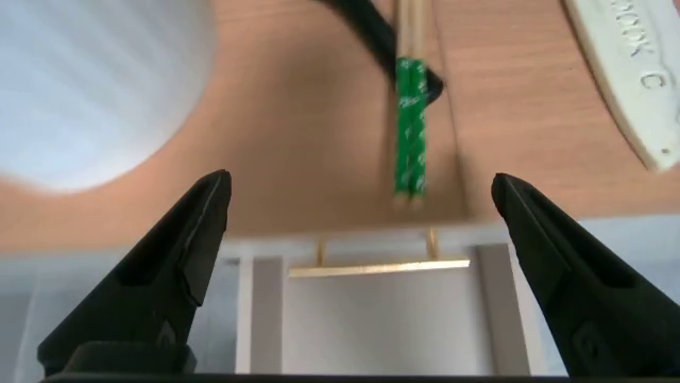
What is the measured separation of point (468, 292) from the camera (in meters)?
0.527

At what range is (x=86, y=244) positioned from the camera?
0.202m

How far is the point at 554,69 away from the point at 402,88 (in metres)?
0.086

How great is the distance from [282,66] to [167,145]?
8.7 cm

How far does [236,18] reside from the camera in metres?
0.236

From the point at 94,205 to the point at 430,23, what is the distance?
23.6cm

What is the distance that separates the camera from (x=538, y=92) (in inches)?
7.51

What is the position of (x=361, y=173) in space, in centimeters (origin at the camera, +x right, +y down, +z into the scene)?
(1.4, -1.0, 19.2)

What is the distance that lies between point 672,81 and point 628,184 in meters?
0.065

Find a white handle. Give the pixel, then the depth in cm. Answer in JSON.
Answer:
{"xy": [624, 86], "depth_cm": 18.0}

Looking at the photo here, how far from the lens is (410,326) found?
0.532m

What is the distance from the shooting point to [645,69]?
184mm

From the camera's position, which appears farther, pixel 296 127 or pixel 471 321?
pixel 471 321

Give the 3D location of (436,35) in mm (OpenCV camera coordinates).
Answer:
(62, -98, 217)

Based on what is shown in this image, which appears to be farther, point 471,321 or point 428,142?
point 471,321

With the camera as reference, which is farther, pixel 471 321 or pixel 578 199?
pixel 471 321

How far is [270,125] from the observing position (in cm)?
21.0

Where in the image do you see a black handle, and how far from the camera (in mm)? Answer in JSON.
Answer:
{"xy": [359, 30], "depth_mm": 224}

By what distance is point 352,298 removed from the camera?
555 mm
